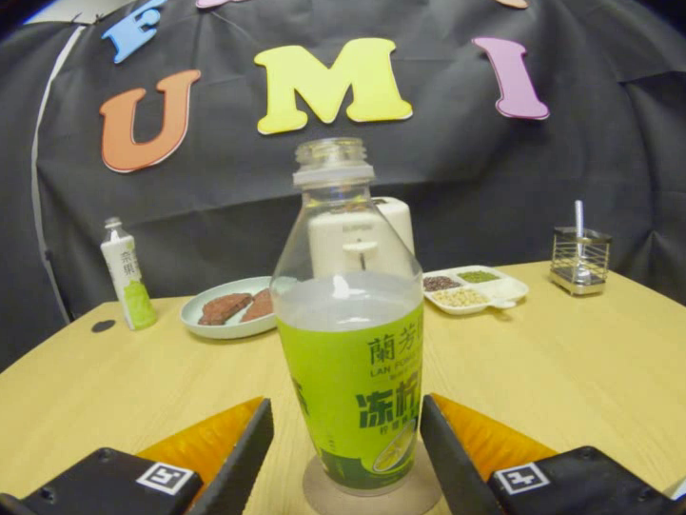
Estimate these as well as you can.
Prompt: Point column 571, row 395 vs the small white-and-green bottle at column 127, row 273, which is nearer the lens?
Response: point column 571, row 395

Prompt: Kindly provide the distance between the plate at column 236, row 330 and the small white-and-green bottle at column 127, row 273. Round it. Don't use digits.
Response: nine inches

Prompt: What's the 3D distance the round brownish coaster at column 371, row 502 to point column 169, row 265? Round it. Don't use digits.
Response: twenty-eight inches

